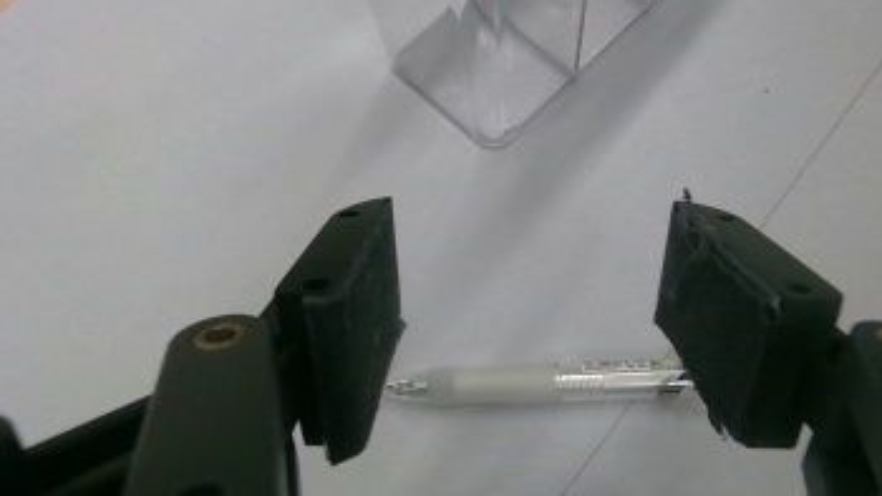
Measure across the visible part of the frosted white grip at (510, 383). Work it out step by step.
True size ≈ 3.9 cm
Edges: (429, 383), (555, 383)
Size in pixels = 555 - 429 = 126 px
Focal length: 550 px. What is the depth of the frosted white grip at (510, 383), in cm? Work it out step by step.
Distance from the camera = focal length · true size / size in pixels = 550 · 3.9 / 126 = 17.0 cm
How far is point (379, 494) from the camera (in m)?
0.164
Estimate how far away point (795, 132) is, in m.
0.188
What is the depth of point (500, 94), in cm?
19.8
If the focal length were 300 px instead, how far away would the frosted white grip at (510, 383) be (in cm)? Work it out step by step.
Distance from the camera = focal length · true size / size in pixels = 300 · 3.9 / 126 = 9.3 cm
